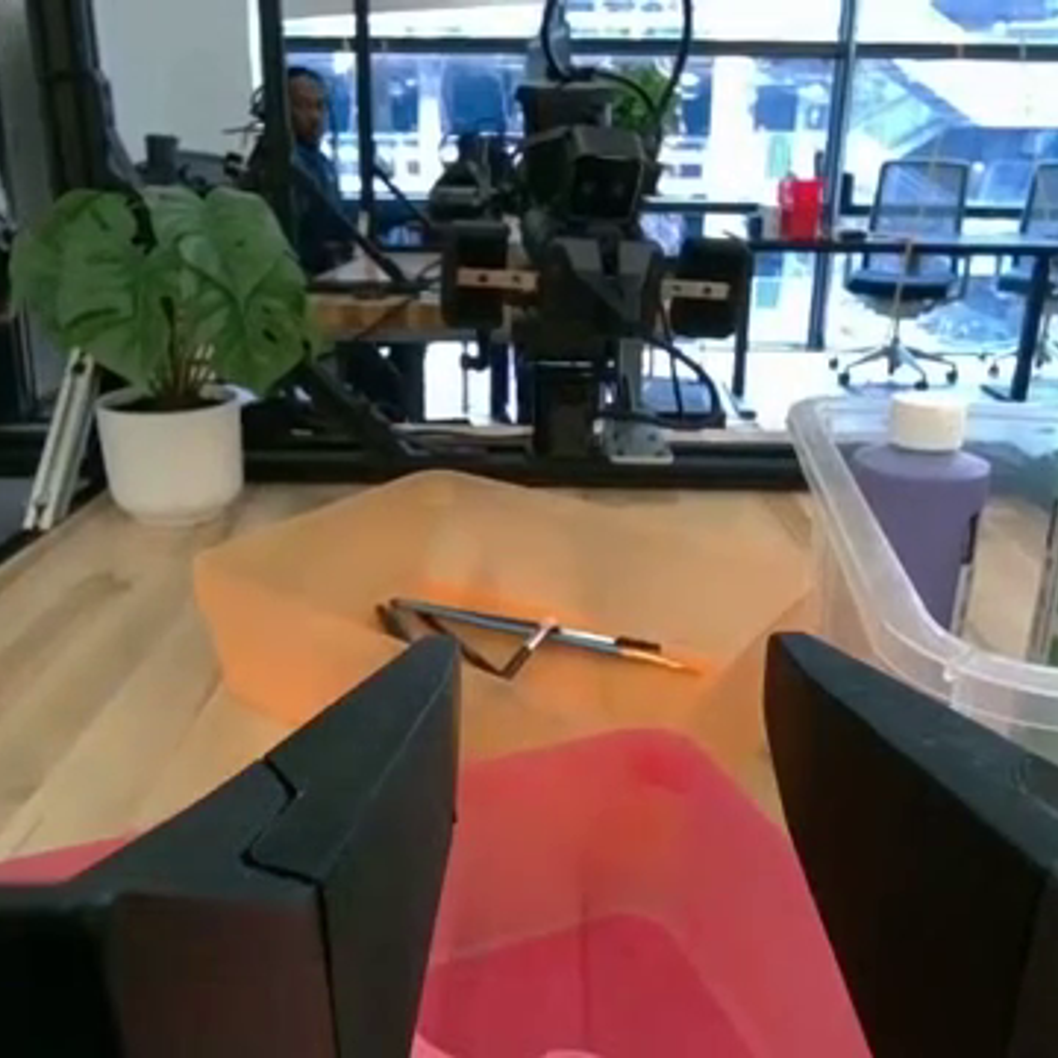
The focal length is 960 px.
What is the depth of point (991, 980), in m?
0.07
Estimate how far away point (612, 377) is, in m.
0.75
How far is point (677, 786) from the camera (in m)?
0.31
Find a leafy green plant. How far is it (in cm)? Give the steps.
Position in the image: (157, 280)
Edges: (22, 305), (307, 293)
Size in the image = √((307 − 22)² + (305 − 293)²) = 285 px
Actual size ≈ 17.0 cm
Distance from the camera = focal length × actual size ÷ size in the image = 960 × 17.0 ÷ 285 = 57.3 cm
